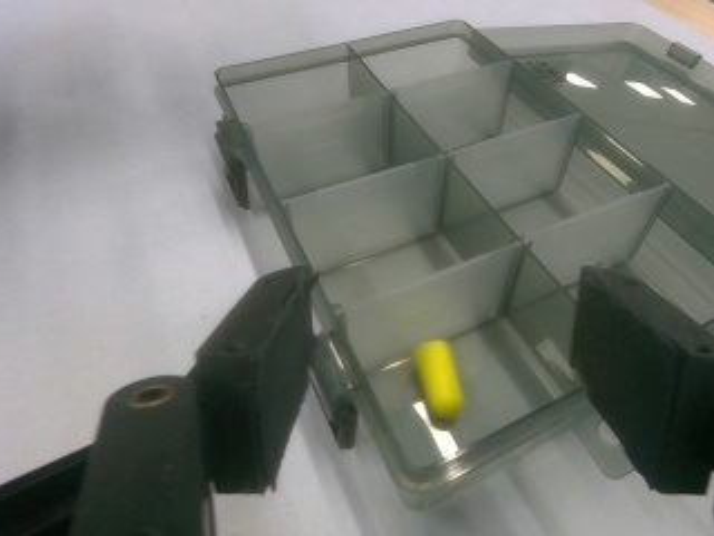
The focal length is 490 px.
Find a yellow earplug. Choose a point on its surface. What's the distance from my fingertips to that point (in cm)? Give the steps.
Where the fingertips would meet: pixel (439, 296), depth ~ 11.2 cm
Yellow earplug: pixel (436, 369), depth ~ 15.9 cm
Forward = object depth - fingertip depth = 15.9 - 11.2 = 4.7 cm
Right of the fingertips ~ 0.3 cm
Down from the fingertips ~ 2.7 cm
Straight-line distance = sqrt(forward**2 + right**2 + down**2) = sqrt(4.7**2 + 0.3**2 + 2.7**2) = 5.4 cm
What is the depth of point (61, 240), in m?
0.210
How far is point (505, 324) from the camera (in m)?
0.180
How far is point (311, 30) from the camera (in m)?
0.334
